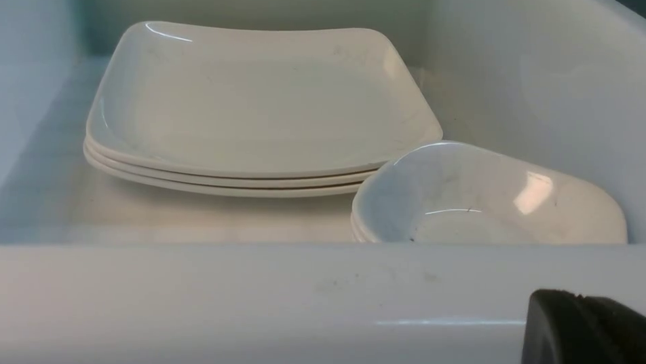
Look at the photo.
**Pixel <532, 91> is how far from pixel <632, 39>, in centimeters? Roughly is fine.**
About 10 centimeters.

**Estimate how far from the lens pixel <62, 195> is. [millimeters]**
Roughly 397 millimeters from the viewpoint.

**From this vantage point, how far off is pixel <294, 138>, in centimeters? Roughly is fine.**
Looks like 44 centimeters.

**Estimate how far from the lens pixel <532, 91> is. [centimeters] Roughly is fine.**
40 centimeters or so.

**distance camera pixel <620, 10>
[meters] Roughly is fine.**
0.34 meters.

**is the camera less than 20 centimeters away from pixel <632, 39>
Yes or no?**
no

